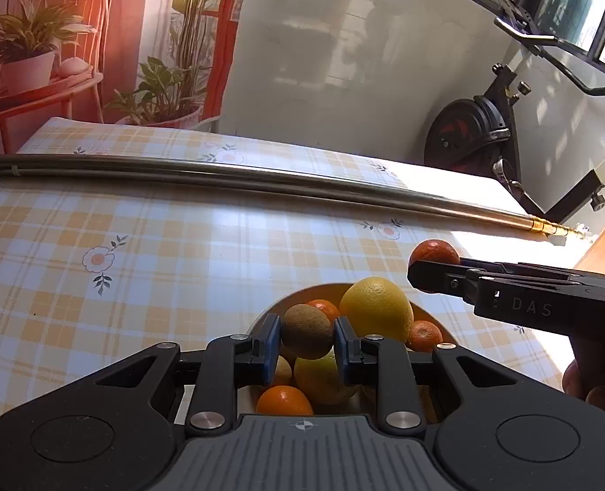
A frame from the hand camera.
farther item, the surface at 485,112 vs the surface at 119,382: surface at 485,112
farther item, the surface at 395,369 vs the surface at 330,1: surface at 330,1
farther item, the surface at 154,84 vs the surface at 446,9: surface at 446,9
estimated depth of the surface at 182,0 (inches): 28
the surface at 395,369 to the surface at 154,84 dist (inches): 40
